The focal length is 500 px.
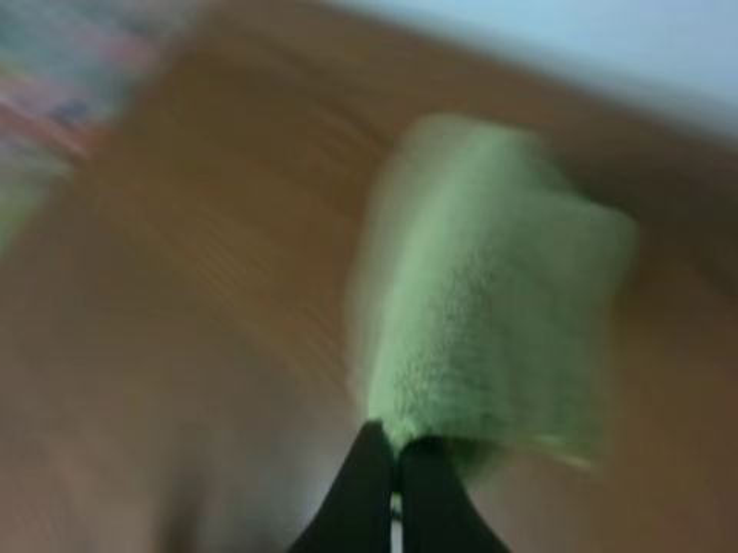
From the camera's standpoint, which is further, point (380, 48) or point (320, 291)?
point (380, 48)

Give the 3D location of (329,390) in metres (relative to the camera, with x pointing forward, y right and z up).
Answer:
(0.410, -0.031, -0.094)

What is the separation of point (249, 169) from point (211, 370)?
20.4 centimetres

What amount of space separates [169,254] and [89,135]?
0.779ft

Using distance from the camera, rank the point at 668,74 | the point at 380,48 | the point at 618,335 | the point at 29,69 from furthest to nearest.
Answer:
the point at 29,69
the point at 380,48
the point at 668,74
the point at 618,335

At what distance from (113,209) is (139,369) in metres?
0.198

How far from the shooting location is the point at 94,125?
0.637 m

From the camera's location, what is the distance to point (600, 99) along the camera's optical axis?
39.4 cm

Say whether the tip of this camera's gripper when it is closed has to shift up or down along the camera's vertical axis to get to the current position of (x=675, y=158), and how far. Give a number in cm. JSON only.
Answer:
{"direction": "up", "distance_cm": 12.2}

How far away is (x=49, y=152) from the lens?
25.71 inches

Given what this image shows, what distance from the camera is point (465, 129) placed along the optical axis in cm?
43.4

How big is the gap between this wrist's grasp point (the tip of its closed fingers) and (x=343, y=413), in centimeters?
31.5

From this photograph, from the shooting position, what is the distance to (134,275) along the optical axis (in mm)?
532

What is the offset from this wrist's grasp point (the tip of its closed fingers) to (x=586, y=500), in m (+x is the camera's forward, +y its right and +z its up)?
(0.223, 0.138, -0.112)

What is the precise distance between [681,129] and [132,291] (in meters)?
0.522

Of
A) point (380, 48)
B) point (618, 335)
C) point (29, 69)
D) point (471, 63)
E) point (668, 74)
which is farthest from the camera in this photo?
point (29, 69)

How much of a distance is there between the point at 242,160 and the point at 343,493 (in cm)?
49.7

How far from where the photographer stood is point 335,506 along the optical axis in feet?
0.205

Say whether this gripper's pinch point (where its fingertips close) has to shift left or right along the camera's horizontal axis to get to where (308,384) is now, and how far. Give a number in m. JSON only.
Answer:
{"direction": "left", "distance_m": 0.054}

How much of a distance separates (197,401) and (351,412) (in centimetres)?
15.2

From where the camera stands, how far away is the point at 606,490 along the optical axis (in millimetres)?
315

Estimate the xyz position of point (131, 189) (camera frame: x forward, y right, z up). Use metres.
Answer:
(0.574, -0.268, 0.098)

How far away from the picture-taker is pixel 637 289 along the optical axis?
0.343 m

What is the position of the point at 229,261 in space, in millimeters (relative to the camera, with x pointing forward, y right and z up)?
(489, -134, 14)

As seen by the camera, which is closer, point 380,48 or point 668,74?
point 668,74

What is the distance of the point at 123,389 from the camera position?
493 mm

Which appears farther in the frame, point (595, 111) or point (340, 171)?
point (340, 171)
